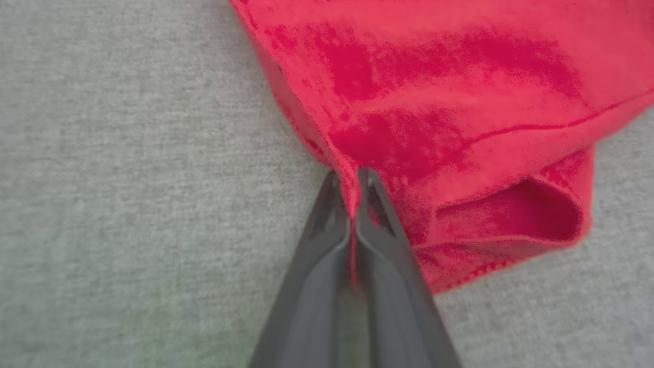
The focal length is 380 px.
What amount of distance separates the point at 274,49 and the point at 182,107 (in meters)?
0.031

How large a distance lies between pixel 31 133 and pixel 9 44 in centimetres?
3.5

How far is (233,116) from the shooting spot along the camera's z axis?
10.6 centimetres

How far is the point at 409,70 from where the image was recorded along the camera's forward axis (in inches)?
4.12

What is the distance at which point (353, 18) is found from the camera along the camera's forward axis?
11.2 cm

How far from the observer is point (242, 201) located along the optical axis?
96 mm

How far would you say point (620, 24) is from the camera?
110mm

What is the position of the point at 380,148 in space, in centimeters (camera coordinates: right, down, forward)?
(1.4, -0.9, 9.6)

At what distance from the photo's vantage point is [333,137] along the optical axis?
98mm

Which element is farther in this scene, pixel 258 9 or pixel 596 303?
pixel 258 9

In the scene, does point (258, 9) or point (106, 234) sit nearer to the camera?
point (106, 234)

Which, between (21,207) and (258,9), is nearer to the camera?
(21,207)

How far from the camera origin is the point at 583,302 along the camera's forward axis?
93mm

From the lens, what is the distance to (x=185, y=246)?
0.299 ft

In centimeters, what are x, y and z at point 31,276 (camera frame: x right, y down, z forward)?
(-6.5, 2.0, 8.7)

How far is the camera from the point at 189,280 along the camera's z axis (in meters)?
0.089

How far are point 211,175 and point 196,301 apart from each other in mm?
30

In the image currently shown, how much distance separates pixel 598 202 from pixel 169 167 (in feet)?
0.394

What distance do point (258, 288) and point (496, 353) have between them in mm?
58

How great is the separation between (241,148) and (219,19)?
0.162 feet

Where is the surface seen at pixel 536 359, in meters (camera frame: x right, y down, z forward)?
(0.050, 0.042, 0.087)
